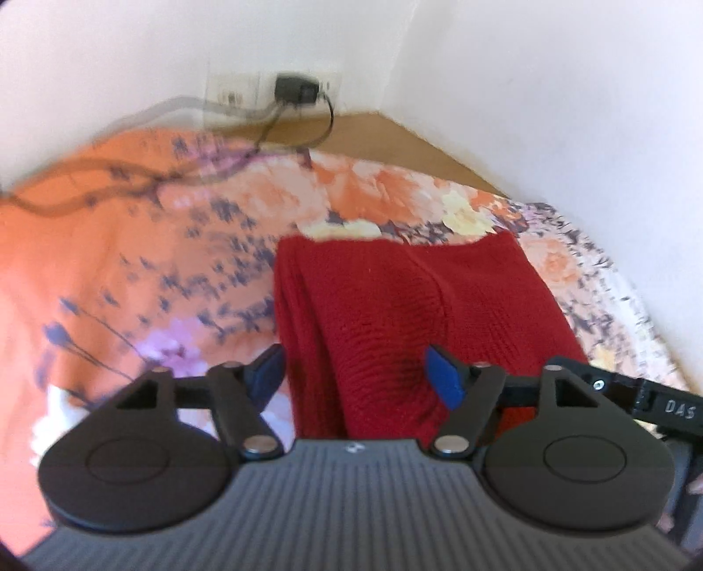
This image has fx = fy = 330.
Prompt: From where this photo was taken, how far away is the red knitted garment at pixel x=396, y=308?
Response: 17.9 centimeters

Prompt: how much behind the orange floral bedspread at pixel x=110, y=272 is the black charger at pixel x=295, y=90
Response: 21.5 centimeters

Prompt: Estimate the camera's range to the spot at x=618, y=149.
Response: 39.8 centimeters

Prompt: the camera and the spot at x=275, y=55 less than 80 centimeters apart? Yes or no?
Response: yes

